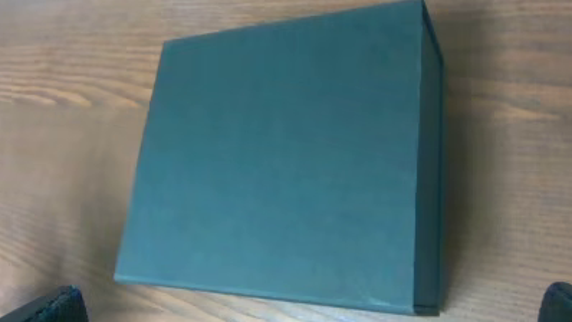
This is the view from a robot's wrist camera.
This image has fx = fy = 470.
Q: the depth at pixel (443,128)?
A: 321 millimeters.
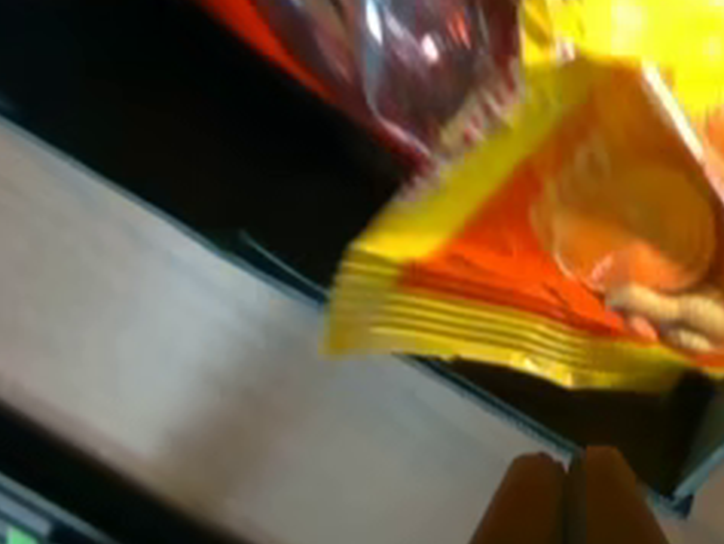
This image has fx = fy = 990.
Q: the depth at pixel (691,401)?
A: 152 millimeters.
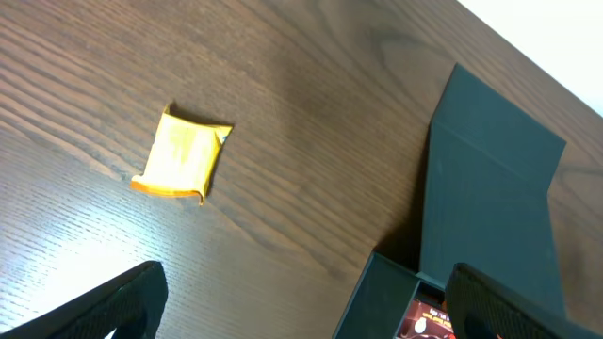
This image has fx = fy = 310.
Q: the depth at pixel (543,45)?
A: 392 millimeters.
